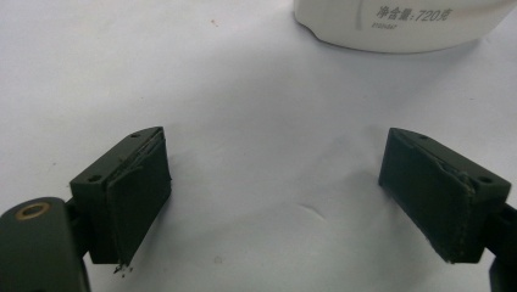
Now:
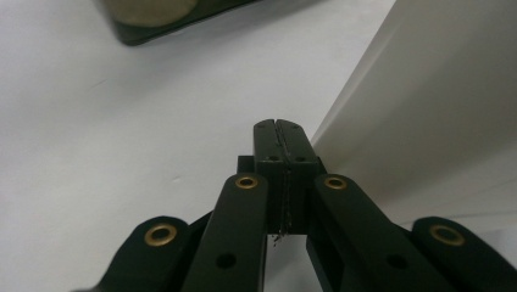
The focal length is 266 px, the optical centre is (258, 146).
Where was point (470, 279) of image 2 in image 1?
on the gripper
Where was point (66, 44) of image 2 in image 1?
out of view
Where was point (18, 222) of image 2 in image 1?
out of view
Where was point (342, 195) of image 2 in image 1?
on the gripper
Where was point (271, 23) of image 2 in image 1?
out of view
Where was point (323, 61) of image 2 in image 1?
out of view
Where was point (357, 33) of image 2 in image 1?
out of view
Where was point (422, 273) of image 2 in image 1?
on the gripper
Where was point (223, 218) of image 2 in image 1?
on the gripper
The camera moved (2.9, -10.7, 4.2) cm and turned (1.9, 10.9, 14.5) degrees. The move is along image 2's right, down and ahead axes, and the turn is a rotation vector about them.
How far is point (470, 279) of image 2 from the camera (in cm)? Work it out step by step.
Same point in image 1: it moves with the camera, so can't triangulate
Depth ≈ 4.8 cm
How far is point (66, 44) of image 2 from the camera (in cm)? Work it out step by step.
Same point in image 1: out of view, so can't triangulate
Depth ≈ 14.7 cm
